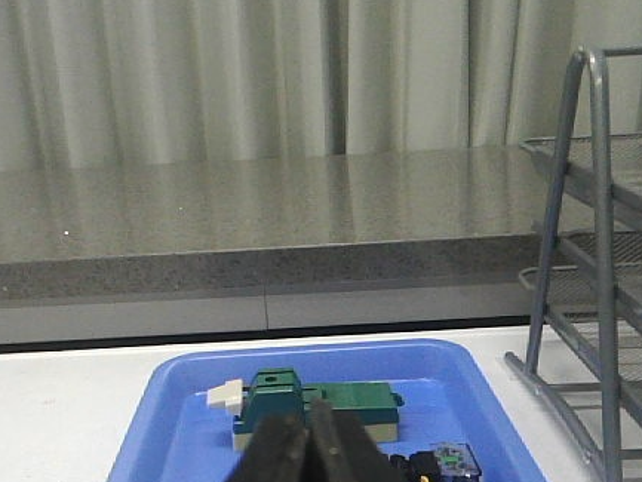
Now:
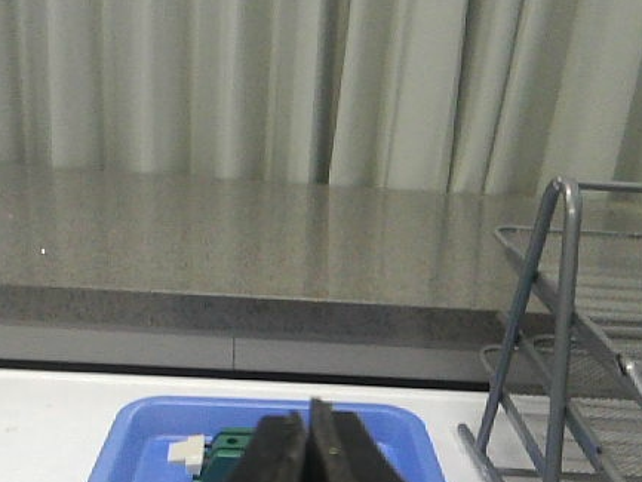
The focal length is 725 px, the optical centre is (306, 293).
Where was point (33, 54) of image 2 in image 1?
[40, 58]
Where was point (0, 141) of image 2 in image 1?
[18, 149]
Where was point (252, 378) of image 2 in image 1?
[288, 335]
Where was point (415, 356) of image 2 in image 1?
[453, 293]
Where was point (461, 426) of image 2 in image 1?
[508, 354]
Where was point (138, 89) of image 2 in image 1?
[146, 80]
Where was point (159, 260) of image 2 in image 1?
[181, 229]
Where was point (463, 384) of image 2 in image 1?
[505, 319]
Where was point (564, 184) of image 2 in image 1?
[587, 53]
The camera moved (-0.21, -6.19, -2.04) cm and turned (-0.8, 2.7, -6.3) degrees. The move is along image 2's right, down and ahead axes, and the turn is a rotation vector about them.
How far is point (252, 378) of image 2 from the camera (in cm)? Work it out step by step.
Match in image 1: (288, 335)
Lens distortion: small
Without the rotation = (288, 335) rotated by (0.8, -2.7, 6.3) degrees = (250, 321)
Disparity in y = 321 − 378 = -57 px
Pixels from centre = 321 − 293 = 28 px
Depth = (focal length × move down − pixels from centre × move ahead) ÷ disparity = (725 × (-6.19) − 28 × (-2.04)) ÷ (-57) = (-4487.75 − (-57.12)) ÷ (-57) = -4430.63 ÷ (-57) = 77.7 cm
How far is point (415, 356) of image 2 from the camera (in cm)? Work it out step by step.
Match in image 1: (453, 293)
Lens distortion: small
Without the rotation = (453, 293) rotated by (0.8, -2.7, 6.3) degrees = (417, 297)
Disparity in y = 297 − 356 = -59 px
Pixels from centre = 297 − 293 = 4 px
Depth = (focal length × move down − pixels from centre × move ahead) ÷ disparity = (725 × (-6.19) − 4 × (-2.04)) ÷ (-59) = (-4487.75 − (-8.16)) ÷ (-59) = -4479.59 ÷ (-59) = 75.9 cm
